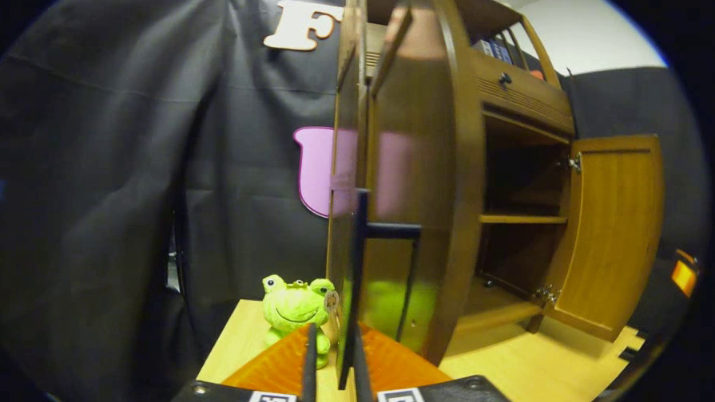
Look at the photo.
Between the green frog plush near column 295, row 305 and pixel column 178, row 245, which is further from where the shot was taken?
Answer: The farther one is pixel column 178, row 245.
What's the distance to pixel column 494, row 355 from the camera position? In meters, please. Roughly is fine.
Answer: Estimated at 0.43 m.
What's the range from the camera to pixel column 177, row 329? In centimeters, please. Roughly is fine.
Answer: About 47 cm from the camera.
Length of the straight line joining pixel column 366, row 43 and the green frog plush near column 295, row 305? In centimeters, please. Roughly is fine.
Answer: approx 52 cm
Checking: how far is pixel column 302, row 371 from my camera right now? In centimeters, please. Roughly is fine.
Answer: The camera is 8 cm from pixel column 302, row 371.
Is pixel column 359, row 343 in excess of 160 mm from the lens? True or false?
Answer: false
